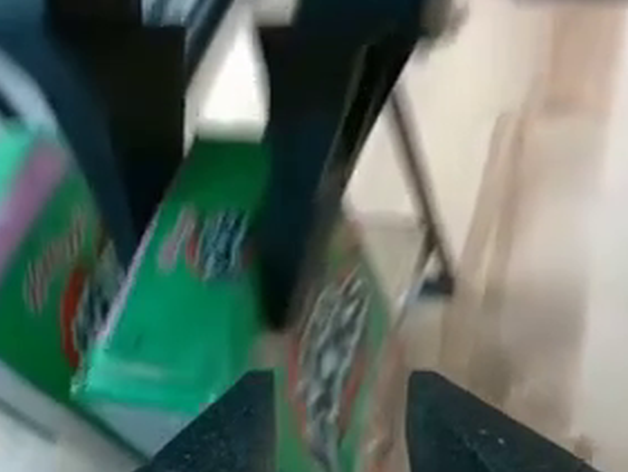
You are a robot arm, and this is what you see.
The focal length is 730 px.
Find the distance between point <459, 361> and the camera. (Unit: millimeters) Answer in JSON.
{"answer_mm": 313}
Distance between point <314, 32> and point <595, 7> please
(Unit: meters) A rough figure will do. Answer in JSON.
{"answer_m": 0.34}
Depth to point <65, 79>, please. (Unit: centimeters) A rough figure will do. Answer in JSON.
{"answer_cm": 15}
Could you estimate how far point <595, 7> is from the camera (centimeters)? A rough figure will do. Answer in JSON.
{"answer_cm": 42}
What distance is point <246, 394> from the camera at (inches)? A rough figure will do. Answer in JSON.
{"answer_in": 4}
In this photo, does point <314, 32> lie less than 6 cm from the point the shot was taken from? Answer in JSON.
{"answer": false}
